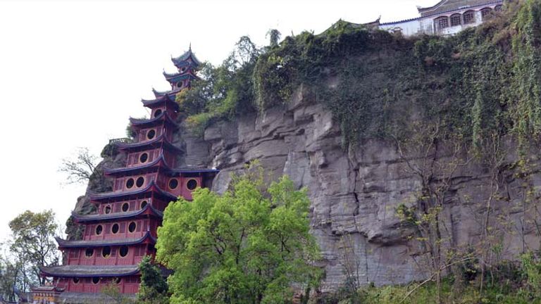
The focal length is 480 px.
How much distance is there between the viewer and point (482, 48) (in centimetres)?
2386

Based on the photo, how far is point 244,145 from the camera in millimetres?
29500

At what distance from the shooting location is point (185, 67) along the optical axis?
39125mm

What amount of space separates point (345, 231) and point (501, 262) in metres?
6.83

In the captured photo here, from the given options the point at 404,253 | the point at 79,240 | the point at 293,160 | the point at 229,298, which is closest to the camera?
the point at 229,298

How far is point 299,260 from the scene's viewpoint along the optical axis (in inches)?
710

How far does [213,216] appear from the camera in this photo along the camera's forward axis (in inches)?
704

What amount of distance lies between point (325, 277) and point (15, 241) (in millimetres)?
24417

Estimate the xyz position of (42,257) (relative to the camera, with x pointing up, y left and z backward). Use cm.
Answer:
(-776, 1679, -3547)

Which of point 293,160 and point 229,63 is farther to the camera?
point 229,63

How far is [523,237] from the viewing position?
1833 centimetres

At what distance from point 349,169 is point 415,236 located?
4815 mm

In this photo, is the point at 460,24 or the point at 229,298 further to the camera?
the point at 460,24

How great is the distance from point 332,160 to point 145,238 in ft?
37.3

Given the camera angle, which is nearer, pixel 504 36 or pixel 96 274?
pixel 504 36

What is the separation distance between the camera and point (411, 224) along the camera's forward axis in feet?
71.3

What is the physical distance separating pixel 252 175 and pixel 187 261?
6.72m

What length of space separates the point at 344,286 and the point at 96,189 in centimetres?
2087

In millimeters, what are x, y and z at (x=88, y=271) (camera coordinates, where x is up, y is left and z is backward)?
(-6963, 10557, -27906)

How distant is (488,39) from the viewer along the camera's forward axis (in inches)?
946

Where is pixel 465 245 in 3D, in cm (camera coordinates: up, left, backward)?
(-396, -823, -2027)

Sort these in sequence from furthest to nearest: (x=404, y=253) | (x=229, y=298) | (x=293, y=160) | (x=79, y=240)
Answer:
(x=79, y=240) → (x=293, y=160) → (x=404, y=253) → (x=229, y=298)

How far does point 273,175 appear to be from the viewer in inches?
1061
